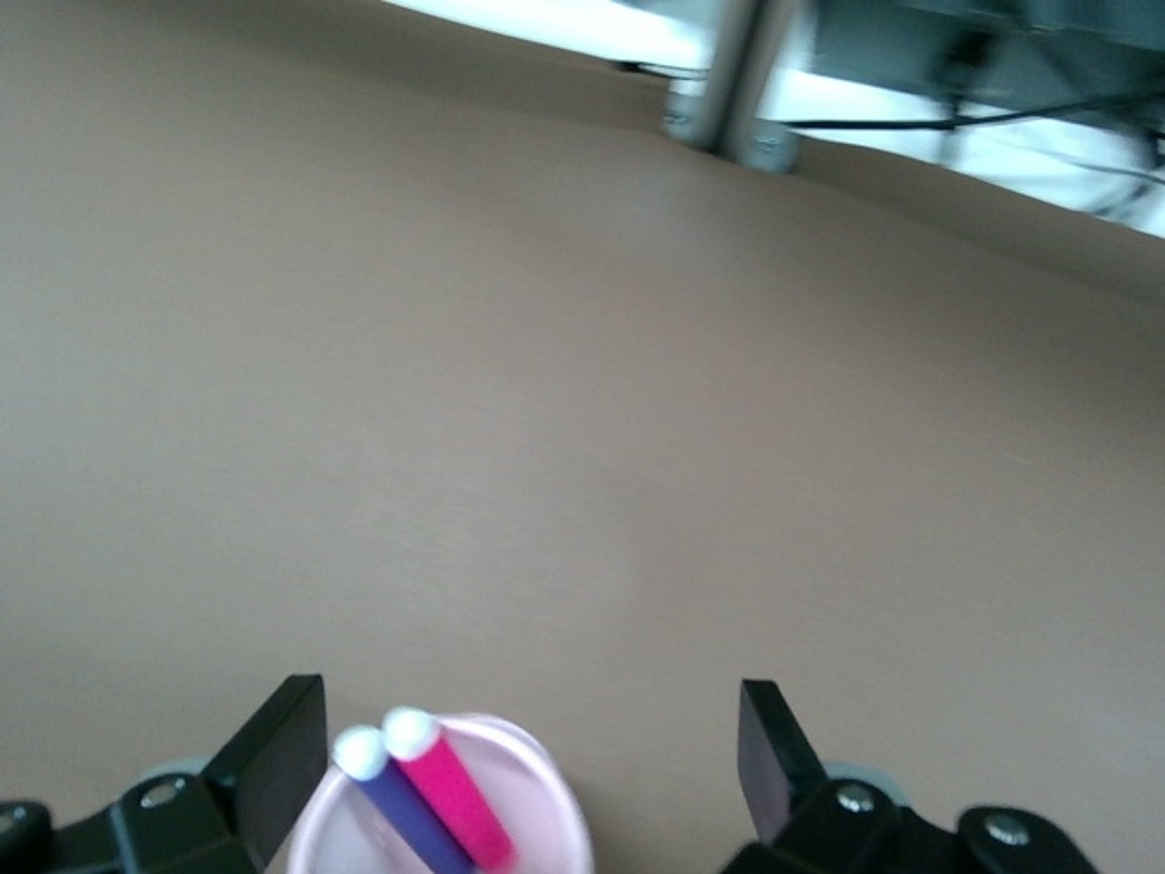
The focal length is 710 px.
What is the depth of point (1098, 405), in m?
0.388
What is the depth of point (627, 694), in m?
0.329
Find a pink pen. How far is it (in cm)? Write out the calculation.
Pixel: (419, 747)
Endpoints: (430, 805), (469, 776)
Size in pixels = sqrt((469 - 430)^2 + (805 - 776)^2) = 49 px
Actual size ≈ 1.5 cm
Depth = focal length * actual size / size in pixels = 710 * 1.5 / 49 = 21.7 cm
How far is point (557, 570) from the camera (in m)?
0.346
